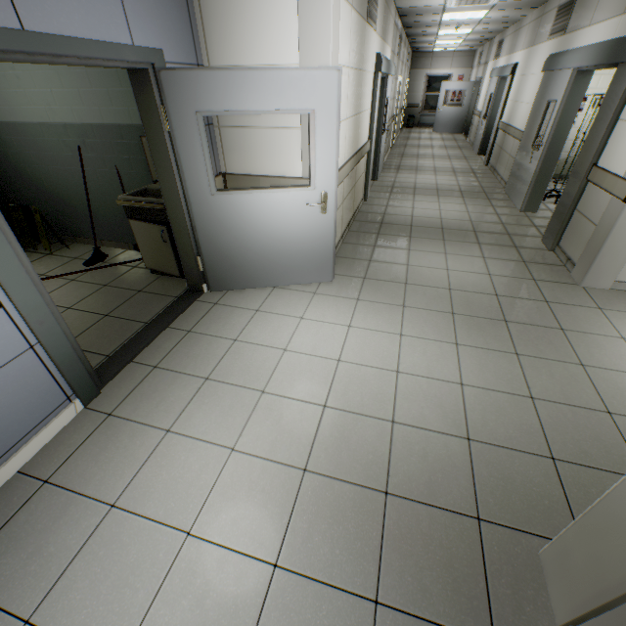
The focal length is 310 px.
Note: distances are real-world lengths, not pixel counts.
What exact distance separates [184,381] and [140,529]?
1.05 m

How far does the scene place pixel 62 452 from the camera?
206cm

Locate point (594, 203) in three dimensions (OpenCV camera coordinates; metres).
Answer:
(3.34, -1.29, 3.71)

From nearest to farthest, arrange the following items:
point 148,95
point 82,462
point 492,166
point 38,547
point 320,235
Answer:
point 38,547 → point 82,462 → point 148,95 → point 320,235 → point 492,166

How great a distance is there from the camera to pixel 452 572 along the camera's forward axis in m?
1.54

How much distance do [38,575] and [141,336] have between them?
1803 millimetres

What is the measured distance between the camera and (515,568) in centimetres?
155

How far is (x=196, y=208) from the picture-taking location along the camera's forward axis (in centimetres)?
305

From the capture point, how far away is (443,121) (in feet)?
49.6

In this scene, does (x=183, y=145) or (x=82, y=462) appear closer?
(x=82, y=462)

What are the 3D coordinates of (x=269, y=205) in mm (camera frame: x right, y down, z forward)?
(-438, -1077, 3146)

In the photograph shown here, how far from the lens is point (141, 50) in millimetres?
2334

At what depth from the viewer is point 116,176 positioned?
4000 mm

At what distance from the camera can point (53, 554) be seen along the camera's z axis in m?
1.61

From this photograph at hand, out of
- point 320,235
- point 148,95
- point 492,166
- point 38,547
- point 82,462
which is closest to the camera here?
point 38,547

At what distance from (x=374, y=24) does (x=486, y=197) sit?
3.91 metres

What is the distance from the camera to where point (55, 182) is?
4.33m

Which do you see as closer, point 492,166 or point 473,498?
point 473,498

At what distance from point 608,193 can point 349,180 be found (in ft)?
9.94

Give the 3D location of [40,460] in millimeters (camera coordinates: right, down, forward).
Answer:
(-1758, 950, 2020)

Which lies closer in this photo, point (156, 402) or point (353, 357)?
point (156, 402)

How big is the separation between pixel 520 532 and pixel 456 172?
895 cm

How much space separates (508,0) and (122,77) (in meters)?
7.54
